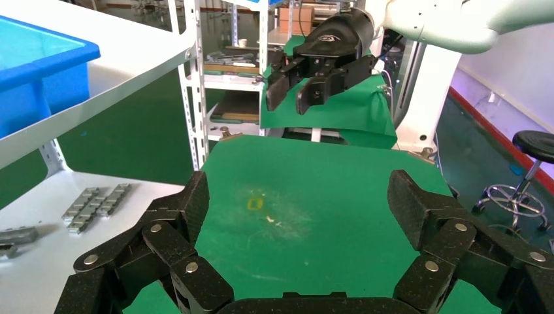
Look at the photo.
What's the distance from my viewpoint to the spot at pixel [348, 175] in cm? 68 centimeters
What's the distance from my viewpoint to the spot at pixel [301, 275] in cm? 45 centimeters
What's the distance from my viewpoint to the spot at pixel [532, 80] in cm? 251 centimeters
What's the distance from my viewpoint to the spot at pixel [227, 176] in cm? 65 centimeters
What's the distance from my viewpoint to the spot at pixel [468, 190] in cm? 209 centimeters
